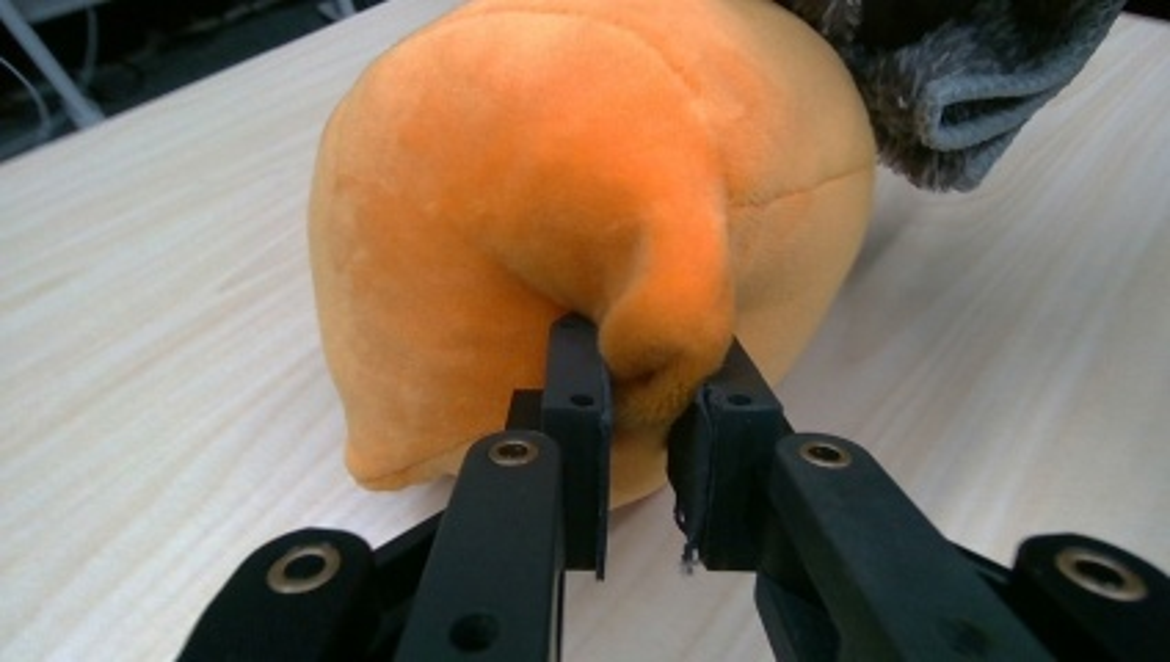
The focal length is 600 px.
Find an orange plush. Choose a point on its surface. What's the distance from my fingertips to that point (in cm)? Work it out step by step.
Where the fingertips would meet: pixel (636, 370), depth ~ 11.4 cm
Orange plush: pixel (594, 158), depth ~ 10.2 cm
Ahead = object depth - fingertip depth = 10.2 - 11.4 = -1.2 cm
Right of the fingertips ~ -0.8 cm
Down from the fingertips ~ -3.7 cm
Total distance = sqrt(ahead**2 + right**2 + down**2) = sqrt((-1.2)**2 + (-0.8)**2 + (-3.7)**2) = 4.0 cm
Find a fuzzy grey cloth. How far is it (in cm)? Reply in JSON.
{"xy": [956, 86], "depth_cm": 11.9}
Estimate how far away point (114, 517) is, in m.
0.168
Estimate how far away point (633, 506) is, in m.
0.162
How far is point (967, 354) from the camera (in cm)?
18.6
